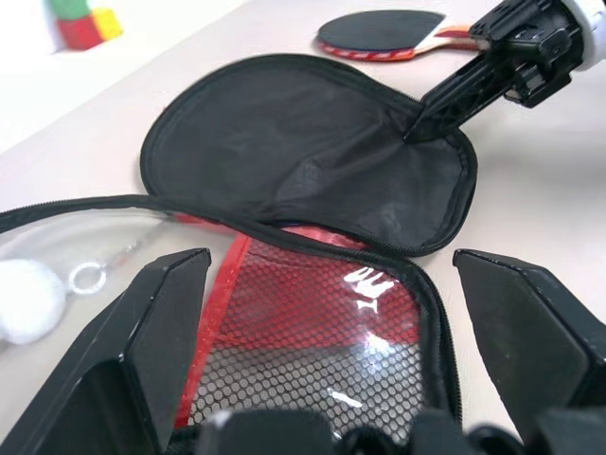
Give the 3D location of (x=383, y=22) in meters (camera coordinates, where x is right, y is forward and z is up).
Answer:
(0.104, 0.497, 0.273)

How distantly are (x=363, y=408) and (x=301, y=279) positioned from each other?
0.228 ft

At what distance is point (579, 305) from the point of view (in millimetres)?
66

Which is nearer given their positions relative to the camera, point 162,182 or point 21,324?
point 21,324

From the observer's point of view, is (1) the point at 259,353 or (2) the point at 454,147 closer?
(1) the point at 259,353

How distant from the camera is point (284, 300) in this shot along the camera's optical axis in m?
0.19

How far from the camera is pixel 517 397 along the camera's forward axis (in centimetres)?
7.4

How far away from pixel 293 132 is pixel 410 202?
0.384ft

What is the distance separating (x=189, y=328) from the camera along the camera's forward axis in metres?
0.09

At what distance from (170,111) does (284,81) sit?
0.11m

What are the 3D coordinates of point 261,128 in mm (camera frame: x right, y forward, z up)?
(-36, 310, 81)

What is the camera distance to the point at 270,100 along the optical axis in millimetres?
328

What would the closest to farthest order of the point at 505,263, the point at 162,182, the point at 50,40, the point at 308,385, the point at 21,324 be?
the point at 505,263
the point at 308,385
the point at 21,324
the point at 162,182
the point at 50,40

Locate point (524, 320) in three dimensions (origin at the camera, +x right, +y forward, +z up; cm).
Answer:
(4.3, 7.3, -1.9)

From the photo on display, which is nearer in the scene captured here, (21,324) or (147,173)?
(21,324)

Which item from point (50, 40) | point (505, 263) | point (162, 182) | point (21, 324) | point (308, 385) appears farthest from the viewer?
point (50, 40)

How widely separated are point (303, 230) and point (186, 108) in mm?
169

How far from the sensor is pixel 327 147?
286mm

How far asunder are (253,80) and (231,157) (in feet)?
0.32

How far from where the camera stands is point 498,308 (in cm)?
8.3

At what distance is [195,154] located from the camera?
29.2 centimetres

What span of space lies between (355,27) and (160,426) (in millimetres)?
527

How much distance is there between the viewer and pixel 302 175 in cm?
26.9
